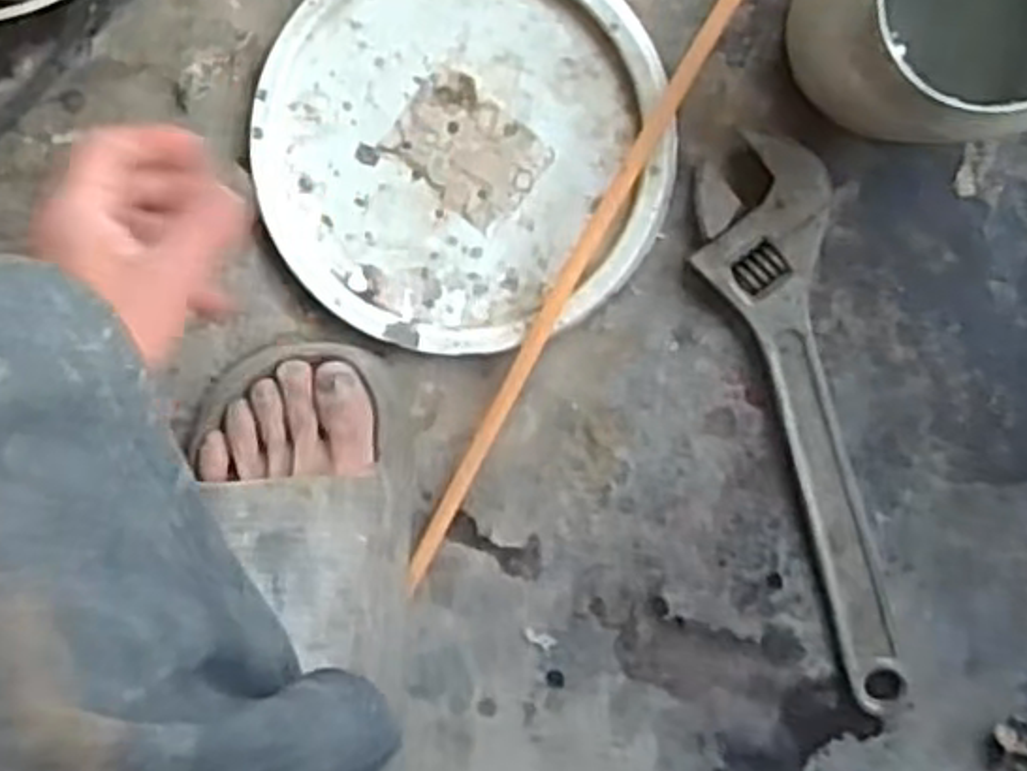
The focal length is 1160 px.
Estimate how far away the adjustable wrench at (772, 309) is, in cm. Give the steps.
Edges: (776, 136), (864, 715)
Real size across the view ≈ 28.3 cm
Size in the image = √((864 - 776)² + (715 - 136)²) = 586 px
Distance from the camera = focal length · real size / size in the image = 1160 · 28.3 / 586 = 56.0 cm
